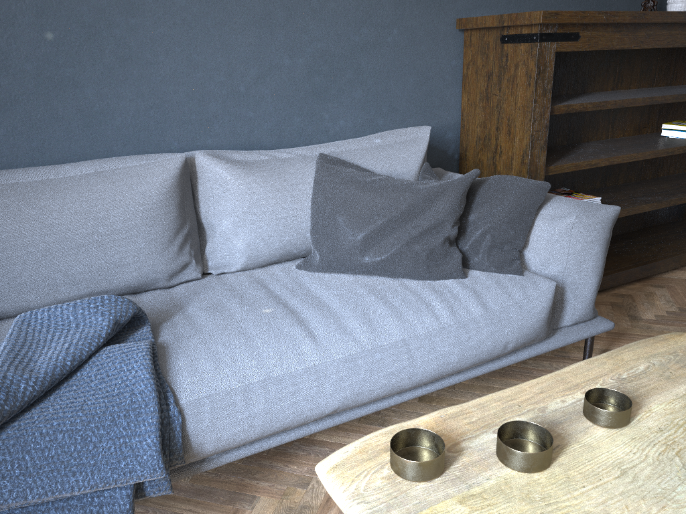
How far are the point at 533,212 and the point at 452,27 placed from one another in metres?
0.98

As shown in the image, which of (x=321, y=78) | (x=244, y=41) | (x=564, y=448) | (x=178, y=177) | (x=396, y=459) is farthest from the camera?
(x=321, y=78)

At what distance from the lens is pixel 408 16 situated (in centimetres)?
228

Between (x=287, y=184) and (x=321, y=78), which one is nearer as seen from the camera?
(x=287, y=184)

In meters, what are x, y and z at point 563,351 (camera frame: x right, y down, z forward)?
(0.81, 0.31, 2.18)

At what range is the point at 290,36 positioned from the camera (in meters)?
2.08

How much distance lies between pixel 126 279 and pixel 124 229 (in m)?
0.14

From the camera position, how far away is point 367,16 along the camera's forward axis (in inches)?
86.4

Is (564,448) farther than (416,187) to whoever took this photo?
No

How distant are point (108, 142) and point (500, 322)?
1330 millimetres

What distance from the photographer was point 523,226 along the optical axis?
1.81 m

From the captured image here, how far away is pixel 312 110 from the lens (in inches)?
86.5

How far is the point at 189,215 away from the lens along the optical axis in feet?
5.87

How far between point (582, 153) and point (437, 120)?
66 cm

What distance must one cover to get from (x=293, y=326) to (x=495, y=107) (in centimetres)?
134

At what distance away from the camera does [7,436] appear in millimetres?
1107

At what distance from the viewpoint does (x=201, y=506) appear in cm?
148

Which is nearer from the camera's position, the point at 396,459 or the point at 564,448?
the point at 396,459

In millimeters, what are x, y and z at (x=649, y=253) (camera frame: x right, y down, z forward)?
(1494, -61, 2895)

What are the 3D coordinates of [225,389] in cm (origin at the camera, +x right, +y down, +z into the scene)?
(-26, 27, 131)

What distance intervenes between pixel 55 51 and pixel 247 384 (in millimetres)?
1179

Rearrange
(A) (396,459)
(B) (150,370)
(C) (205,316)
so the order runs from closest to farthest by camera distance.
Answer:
(A) (396,459)
(B) (150,370)
(C) (205,316)

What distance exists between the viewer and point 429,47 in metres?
2.36
